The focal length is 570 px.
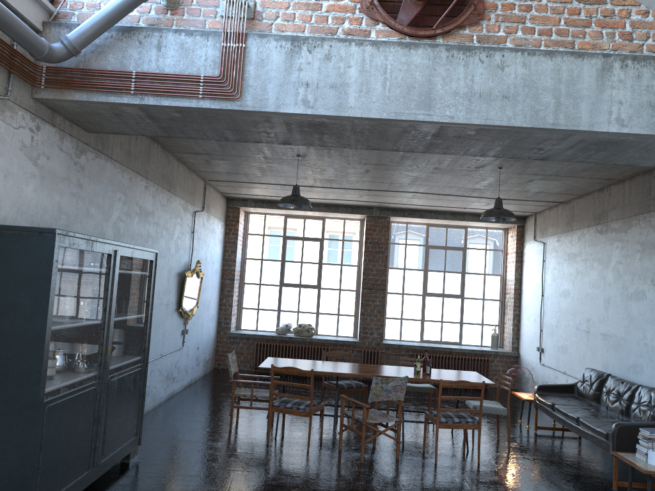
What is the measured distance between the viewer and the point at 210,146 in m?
8.14

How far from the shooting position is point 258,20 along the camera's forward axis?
4.90 meters

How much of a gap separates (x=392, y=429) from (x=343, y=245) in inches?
283

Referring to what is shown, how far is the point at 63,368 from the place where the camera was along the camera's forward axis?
4.46 m

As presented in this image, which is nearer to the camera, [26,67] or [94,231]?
[26,67]

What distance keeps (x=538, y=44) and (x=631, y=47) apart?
30.8 inches

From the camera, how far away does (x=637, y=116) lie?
4663mm

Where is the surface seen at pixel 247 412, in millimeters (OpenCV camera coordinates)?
(-1232, 2566, 8702)

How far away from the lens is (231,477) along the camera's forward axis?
579cm

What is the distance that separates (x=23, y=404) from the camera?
4.06 m

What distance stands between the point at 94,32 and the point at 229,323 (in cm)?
904

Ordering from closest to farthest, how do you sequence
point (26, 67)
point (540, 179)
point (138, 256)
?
point (26, 67), point (138, 256), point (540, 179)

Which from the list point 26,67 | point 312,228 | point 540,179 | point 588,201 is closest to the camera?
point 26,67

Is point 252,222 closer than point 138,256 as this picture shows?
No

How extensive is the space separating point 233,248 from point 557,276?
6941mm

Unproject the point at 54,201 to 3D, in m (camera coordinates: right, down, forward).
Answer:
(-2.54, -0.41, 5.28)

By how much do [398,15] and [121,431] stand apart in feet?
15.8

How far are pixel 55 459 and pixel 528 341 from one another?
1008cm

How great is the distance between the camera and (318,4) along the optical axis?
4.90 metres

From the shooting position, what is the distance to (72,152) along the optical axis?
556 cm

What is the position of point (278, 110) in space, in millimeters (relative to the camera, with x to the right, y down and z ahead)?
(-408, -1122, 4727)

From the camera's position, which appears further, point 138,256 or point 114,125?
point 138,256

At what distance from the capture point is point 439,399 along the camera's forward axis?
22.3 ft
